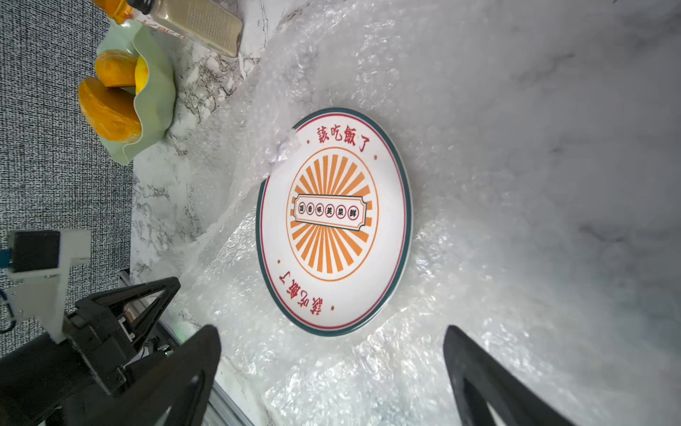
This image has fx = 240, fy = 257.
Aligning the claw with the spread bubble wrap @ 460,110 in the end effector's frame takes 8.9 centimetres to the right and 7.0 centimetres up.
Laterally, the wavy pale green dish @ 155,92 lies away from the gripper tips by 26.7 centimetres to the left.
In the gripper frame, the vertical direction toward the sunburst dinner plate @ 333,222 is down.
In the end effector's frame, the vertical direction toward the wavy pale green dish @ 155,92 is up.
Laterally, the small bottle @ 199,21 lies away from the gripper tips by 15.1 centimetres to the left.
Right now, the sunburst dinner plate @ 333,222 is 13.3 centimetres from the gripper tips.
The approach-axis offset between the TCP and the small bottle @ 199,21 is 26.0 centimetres.
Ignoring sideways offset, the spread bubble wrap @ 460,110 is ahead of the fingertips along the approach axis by 11.8 centimetres.
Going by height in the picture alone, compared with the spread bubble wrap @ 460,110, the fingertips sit lower.
